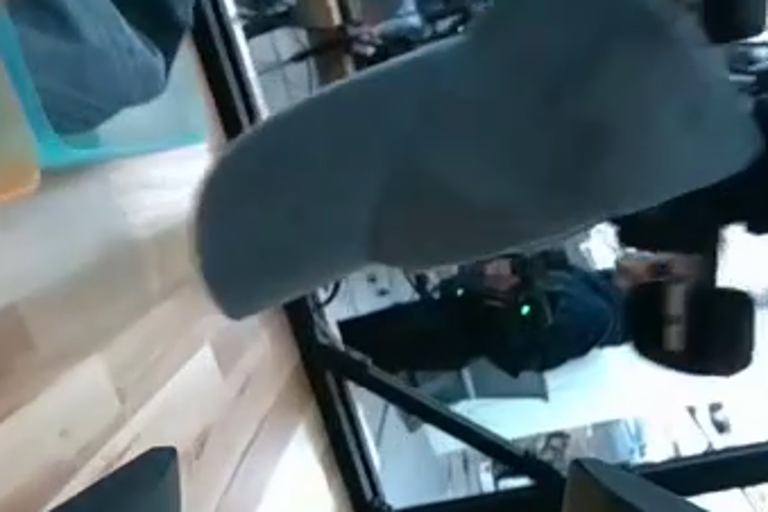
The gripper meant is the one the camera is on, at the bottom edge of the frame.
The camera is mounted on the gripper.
(1) How far is the cloth seen at (100, 10) displaced vertically from the end effector's aim, in the end effector frame?
1. down 3.9 inches
2. up 3.9 inches
Solution: 2.
(2) Would you need to slide right to line up with the cloth seen at (100, 10)?
1. Yes
2. No
Solution: 2.
(3) Forward distance along the gripper's pointing direction, fingertips to the cloth seen at (100, 10)?
1. 6.6 inches
2. 22.5 inches
3. 12.2 inches
4. 3.6 inches
Solution: 3.
